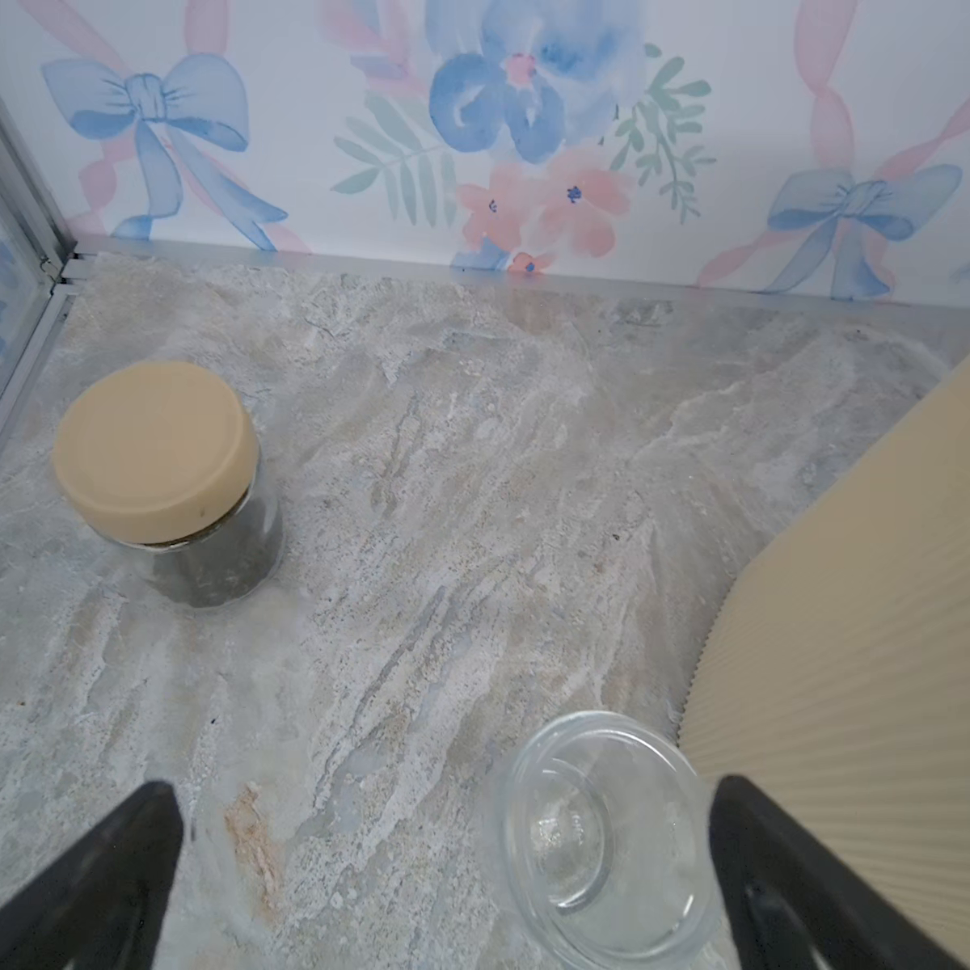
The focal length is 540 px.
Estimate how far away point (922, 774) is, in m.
0.157
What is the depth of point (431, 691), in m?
0.306
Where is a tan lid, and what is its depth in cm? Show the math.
Location: (157, 439)
Edge pixels: (115, 372), (195, 532)
Span in pixels = sqrt((195 - 115)^2 + (532 - 372)^2) = 179 px
Physical span ≈ 8.4 cm
Distance from the camera = focal length * physical span / span in pixels = 540 * 8.4 / 179 = 25.3 cm
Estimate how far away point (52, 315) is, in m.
0.448
